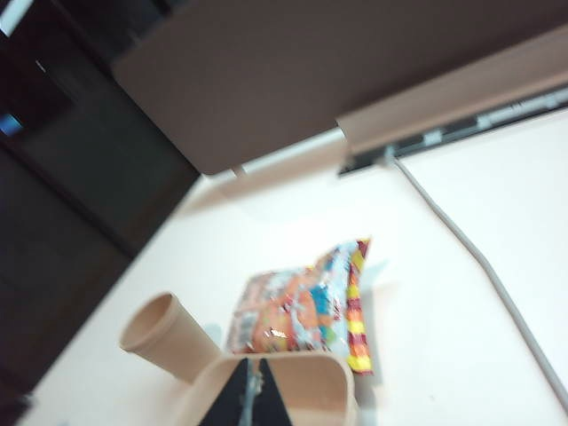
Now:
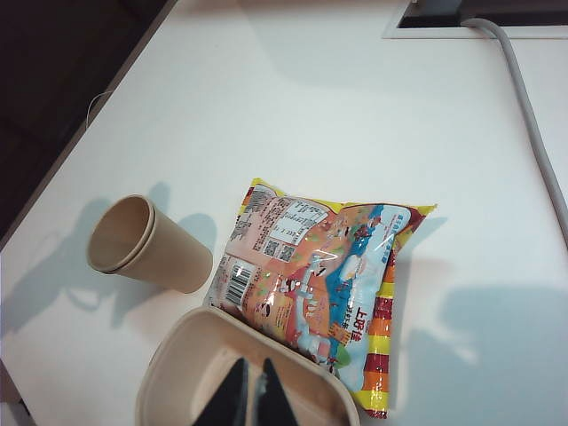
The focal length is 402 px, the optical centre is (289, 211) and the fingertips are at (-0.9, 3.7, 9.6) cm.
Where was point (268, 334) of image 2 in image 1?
[273, 352]
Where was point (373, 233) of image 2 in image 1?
[336, 258]
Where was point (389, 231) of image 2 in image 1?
[346, 253]
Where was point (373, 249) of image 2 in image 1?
[337, 264]
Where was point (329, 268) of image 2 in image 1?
[311, 286]
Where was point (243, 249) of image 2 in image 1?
[248, 305]
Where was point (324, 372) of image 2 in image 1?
[320, 352]
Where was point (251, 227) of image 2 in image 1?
[252, 292]
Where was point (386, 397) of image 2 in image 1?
[369, 361]
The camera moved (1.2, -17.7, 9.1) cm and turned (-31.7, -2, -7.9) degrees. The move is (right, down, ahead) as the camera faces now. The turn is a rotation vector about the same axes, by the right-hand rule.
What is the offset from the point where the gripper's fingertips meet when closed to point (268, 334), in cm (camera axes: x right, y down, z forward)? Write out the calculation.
Match in image 1: (273, 352)
Lens distortion: small
With the camera's turn undone = (273, 352) rotated by (31.7, 2, 7.9) degrees = (284, 121)
Disparity in y = 121 − 334 = -213 px
Pixels from centre = 121 − 211 = -90 px
Depth = (focal length × move down − pixels from centre × move ahead) ÷ disparity = (402 × (-17.7) − (-90) × 9.1) ÷ (-213) = (-7115.4 − (-819)) ÷ (-213) = -6296.4 ÷ (-213) = 29.6 cm
Right of the camera = (x − centre x) × depth ÷ focal length = (268 − 289) × 29.6 ÷ 402 = -1.5 cm
Down from the camera = (y − centre y) × depth ÷ focal length = (334 − 211) × 29.6 ÷ 402 = 9.1 cm
Offset = (right, down, depth) − fingertips = (-1.5, 9.1, 29.6) − (-0.9, 3.7, 9.6) = (-0.6, 5.4, 20.0) cm
If I closed now, would that point be between the fingertips? no
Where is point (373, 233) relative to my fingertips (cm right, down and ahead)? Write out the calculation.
Match in image 1: (336, 258)
Lens distortion: small
With the camera's turn undone = (336, 258) rotated by (31.7, 2, 7.9) degrees = (365, 32)
Disparity in y = 32 − 233 = -201 px
Pixels from centre = 32 − 211 = -179 px
Depth = (focal length × move down − pixels from centre × move ahead) ÷ disparity = (402 × (-17.7) − (-179) × 9.1) ÷ (-201) = (-7115.4 − (-1628.9)) ÷ (-201) = -5486.5 ÷ (-201) = 27.3 cm
Right of the camera = (x − centre x) × depth ÷ focal length = (373 − 289) × 27.3 ÷ 402 = 5.7 cm
Down from the camera = (y − centre y) × depth ÷ focal length = (233 − 211) × 27.3 ÷ 402 = 1.5 cm
Offset = (right, down, depth) − fingertips = (5.7, 1.5, 27.3) − (-0.9, 3.7, 9.6) = (6.6, -2.2, 17.7) cm
If I closed now, would that point be between the fingertips? no
